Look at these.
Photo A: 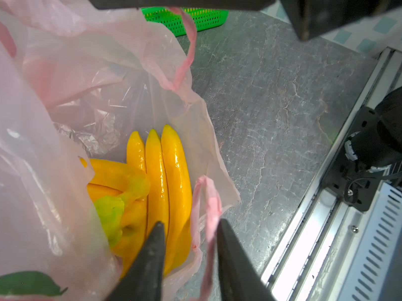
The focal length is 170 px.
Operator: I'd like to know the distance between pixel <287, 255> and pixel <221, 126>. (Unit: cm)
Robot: Roughly 23.0cm in a straight line.
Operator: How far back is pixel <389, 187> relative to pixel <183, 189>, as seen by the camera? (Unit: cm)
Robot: Pixel <389, 187> is 9.0cm farther back.
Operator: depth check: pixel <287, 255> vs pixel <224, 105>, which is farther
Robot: Farther: pixel <224, 105>
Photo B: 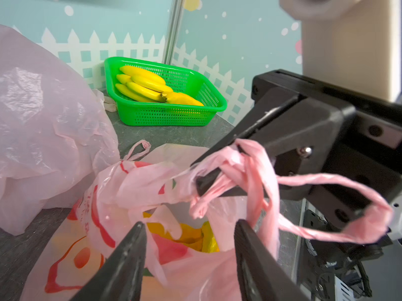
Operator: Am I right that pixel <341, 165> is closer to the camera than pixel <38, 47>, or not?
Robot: Yes
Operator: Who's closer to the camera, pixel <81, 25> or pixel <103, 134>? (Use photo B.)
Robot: Going with pixel <103, 134>.
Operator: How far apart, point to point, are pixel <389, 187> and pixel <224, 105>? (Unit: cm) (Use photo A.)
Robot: It comes to 31.6cm.
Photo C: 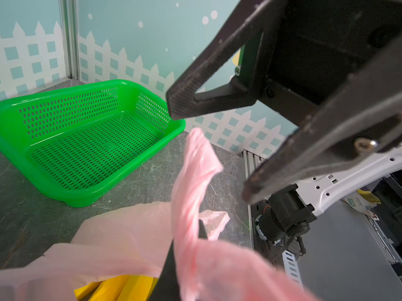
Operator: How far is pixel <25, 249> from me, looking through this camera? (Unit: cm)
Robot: Roughly 25.0cm from the viewpoint.
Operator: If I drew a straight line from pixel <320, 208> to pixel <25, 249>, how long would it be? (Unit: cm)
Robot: Roughly 52.3cm.
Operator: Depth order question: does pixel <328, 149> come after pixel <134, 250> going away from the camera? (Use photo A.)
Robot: Yes
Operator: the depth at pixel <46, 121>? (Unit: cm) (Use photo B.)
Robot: 20.8cm.
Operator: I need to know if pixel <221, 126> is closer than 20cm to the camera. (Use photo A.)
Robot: No
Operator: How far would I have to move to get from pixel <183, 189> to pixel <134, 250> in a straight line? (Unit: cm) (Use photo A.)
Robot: It's about 8.4cm.
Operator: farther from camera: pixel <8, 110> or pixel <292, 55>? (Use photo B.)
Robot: Pixel <292, 55> is deeper.
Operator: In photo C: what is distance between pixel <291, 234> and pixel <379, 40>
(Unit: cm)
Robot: Estimated: 40.1cm.
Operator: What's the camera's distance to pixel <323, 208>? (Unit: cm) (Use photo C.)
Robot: About 35.5cm from the camera.
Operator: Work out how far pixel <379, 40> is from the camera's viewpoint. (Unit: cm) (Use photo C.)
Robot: Approximately 7.6cm.
